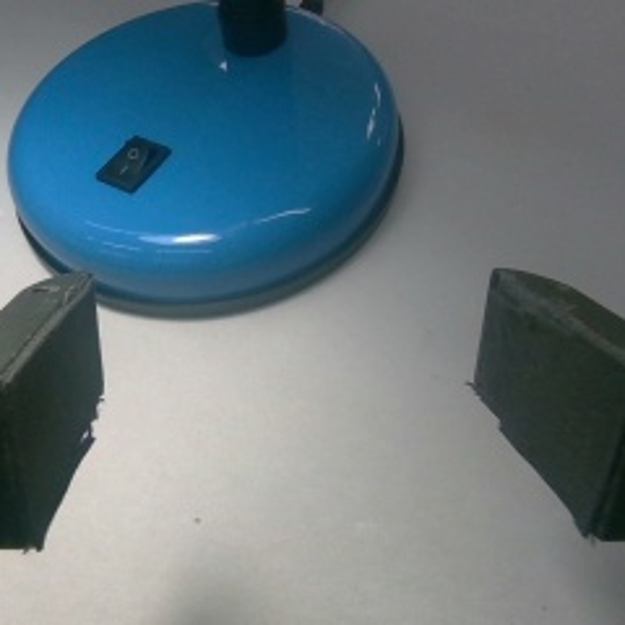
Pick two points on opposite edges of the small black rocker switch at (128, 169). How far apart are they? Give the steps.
Real span ~ 1.9 cm
Endpoints: (113, 186), (152, 143)
Span in pixels = sqrt((152 - 113)**2 + (186 - 143)**2) = 58 px
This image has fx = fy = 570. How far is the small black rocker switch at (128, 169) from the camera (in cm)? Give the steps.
Depth = focal length * real span / span in pixels = 570 * 1.9 / 58 = 18.7 cm
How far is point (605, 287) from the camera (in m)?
0.17
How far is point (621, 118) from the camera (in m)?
0.20
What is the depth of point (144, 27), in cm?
22.0
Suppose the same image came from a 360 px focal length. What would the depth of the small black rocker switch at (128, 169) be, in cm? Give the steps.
Depth = focal length * real span / span in pixels = 360 * 1.9 / 58 = 11.8 cm
